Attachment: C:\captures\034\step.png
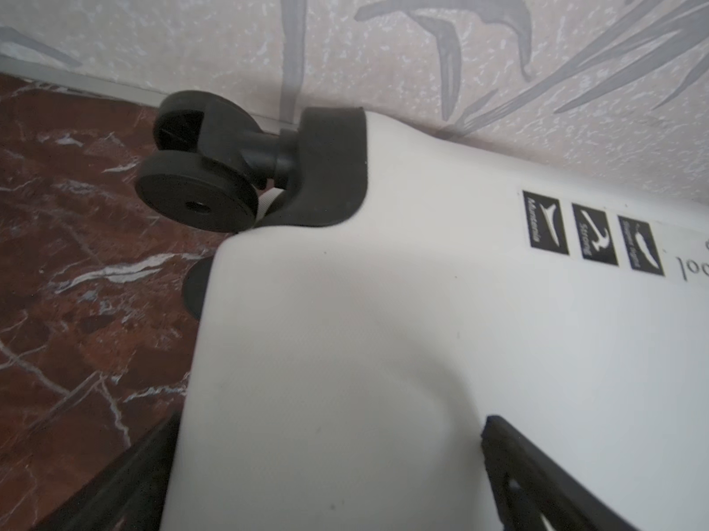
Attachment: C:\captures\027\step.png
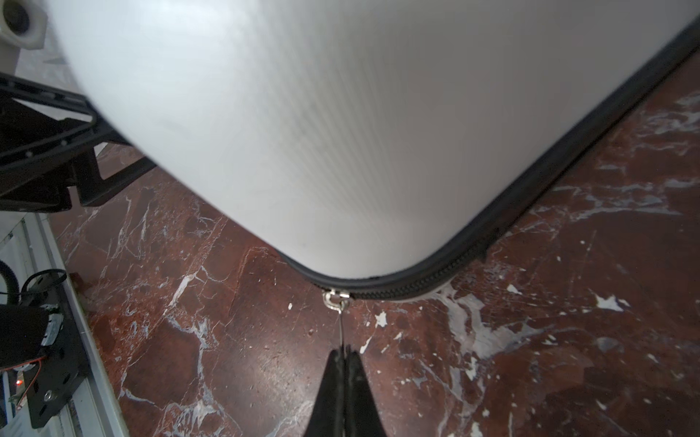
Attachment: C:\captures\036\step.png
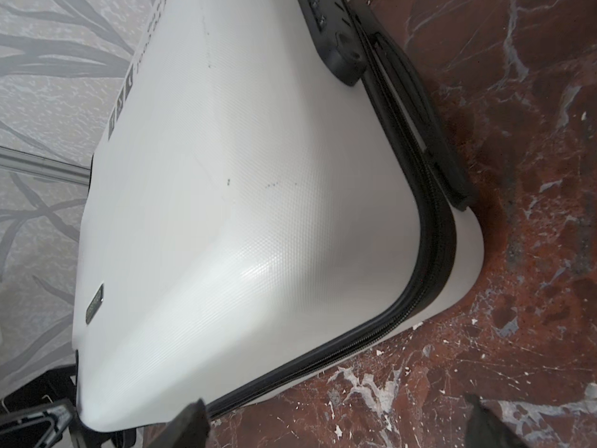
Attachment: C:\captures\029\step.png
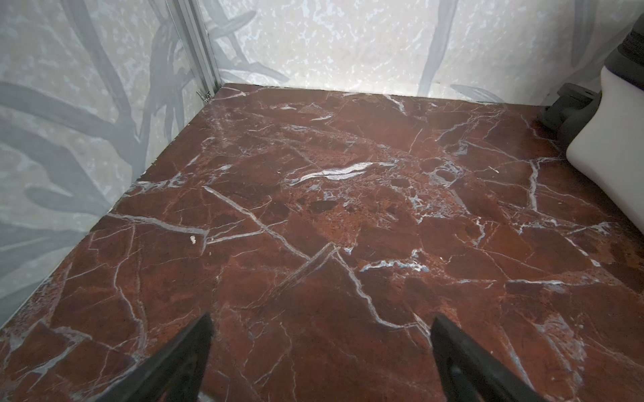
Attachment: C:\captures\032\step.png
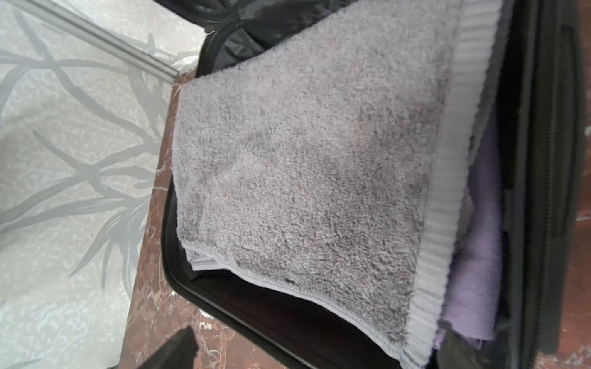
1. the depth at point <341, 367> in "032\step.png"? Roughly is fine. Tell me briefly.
Around 7in.
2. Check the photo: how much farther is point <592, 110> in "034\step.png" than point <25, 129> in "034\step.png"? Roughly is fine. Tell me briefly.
Around 4in deeper.
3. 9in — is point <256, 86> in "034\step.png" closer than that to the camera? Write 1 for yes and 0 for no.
0
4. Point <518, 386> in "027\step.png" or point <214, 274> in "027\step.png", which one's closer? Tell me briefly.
Point <518, 386> in "027\step.png" is closer to the camera.
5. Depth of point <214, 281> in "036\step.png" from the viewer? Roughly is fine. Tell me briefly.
Depth: 6in.
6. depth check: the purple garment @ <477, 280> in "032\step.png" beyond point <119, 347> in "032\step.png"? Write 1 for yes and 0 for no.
0
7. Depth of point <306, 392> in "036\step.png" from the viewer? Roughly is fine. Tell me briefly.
It's roughly 15in from the lens.
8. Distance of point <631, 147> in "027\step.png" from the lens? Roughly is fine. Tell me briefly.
7in or so.
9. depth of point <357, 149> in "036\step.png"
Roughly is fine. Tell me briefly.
6in from the camera.
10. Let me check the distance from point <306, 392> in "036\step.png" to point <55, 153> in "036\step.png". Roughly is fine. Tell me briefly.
Roughly 30in.
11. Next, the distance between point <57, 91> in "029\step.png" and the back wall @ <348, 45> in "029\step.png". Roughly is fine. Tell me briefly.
Estimated: 14in.
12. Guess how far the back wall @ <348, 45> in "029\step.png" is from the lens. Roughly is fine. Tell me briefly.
The depth is 15in.
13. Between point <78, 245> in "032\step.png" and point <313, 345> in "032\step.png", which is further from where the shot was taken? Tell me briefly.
I think point <78, 245> in "032\step.png".
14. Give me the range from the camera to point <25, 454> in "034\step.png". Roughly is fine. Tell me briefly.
It's about 8in away.
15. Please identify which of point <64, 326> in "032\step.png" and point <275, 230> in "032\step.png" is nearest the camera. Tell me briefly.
Point <275, 230> in "032\step.png", it seems.
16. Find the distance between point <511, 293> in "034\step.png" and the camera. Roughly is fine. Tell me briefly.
The camera is 5in from point <511, 293> in "034\step.png".
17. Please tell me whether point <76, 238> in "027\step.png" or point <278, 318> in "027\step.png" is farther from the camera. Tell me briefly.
Point <76, 238> in "027\step.png" is further.
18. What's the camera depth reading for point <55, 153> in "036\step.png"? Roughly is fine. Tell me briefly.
Roughly 31in from the viewpoint.
